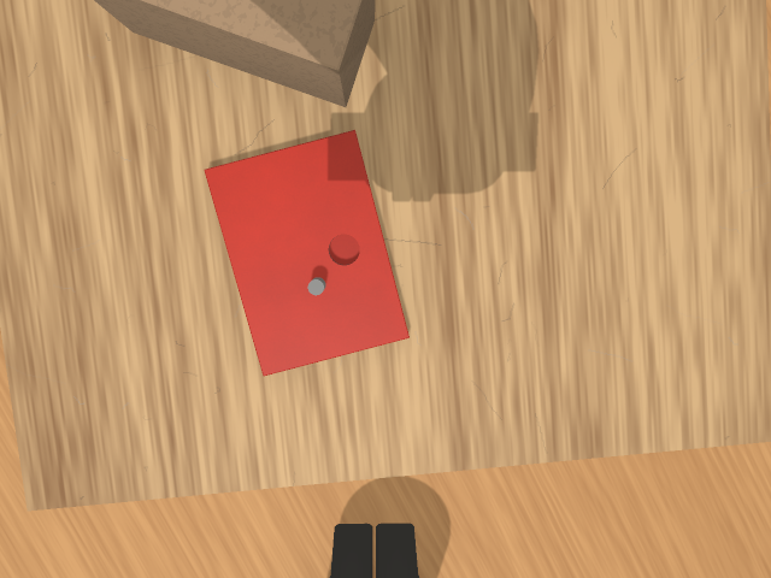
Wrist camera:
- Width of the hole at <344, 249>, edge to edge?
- ~1.5 centimetres
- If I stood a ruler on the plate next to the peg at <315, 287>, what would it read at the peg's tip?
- ~1.2 centimetres
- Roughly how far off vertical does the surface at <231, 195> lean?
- ~90°
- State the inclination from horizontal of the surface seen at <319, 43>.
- ~0°
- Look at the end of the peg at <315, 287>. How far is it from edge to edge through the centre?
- ~0.7 centimetres
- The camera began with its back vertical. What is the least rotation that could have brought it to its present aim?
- ~84°
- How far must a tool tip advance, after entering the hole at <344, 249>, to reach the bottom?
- ~0.6 centimetres
